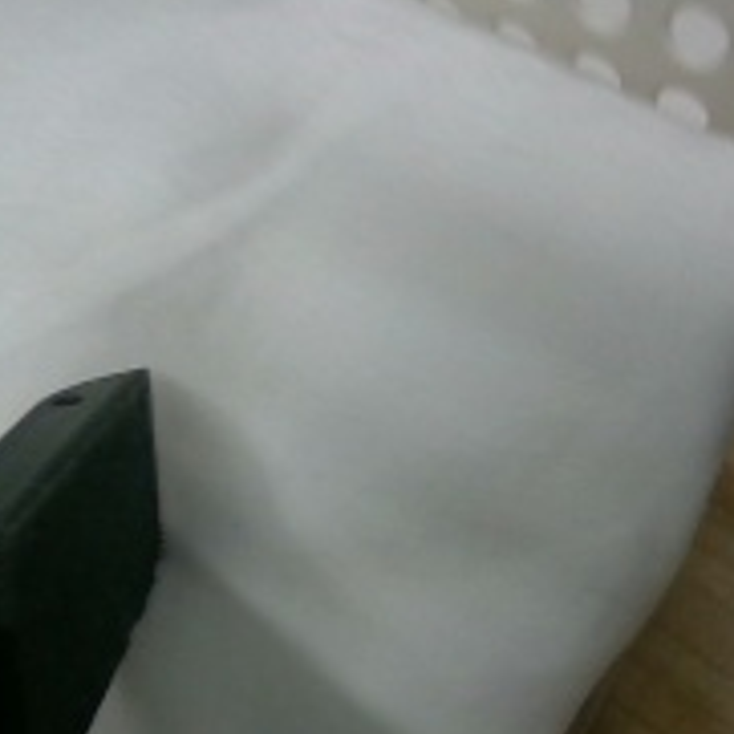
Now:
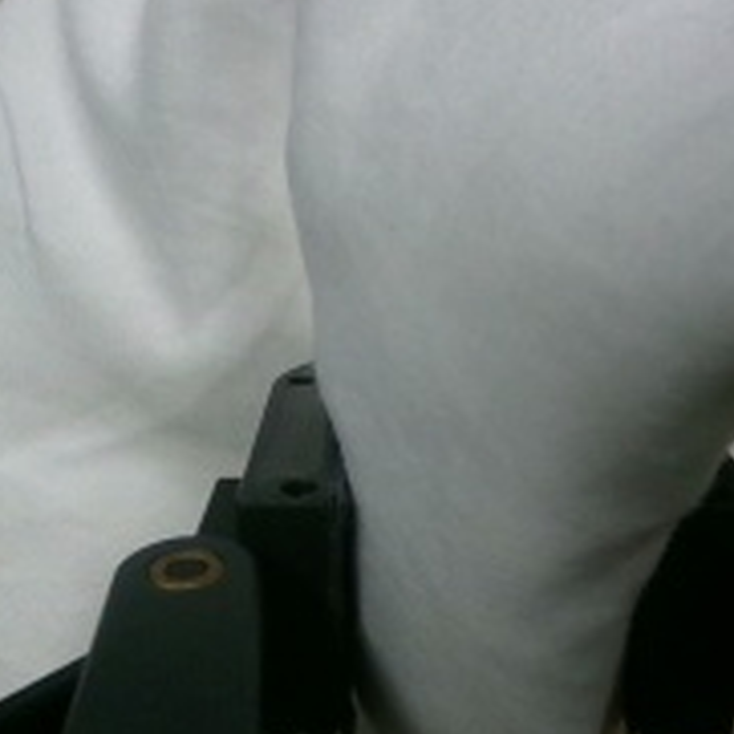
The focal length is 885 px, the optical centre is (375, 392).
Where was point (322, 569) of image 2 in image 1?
moved
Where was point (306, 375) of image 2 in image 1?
moved
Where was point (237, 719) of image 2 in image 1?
on the gripper
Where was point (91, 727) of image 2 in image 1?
on the gripper
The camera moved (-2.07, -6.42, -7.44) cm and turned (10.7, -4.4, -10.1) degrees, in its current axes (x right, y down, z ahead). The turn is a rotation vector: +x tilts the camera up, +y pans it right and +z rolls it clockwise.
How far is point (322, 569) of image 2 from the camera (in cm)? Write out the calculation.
Same point in image 1: it moved, so can't triangulate
Depth ~ 7.8 cm
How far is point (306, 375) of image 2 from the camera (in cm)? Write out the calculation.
Same point in image 1: it moved, so can't triangulate
Depth ~ 10.4 cm
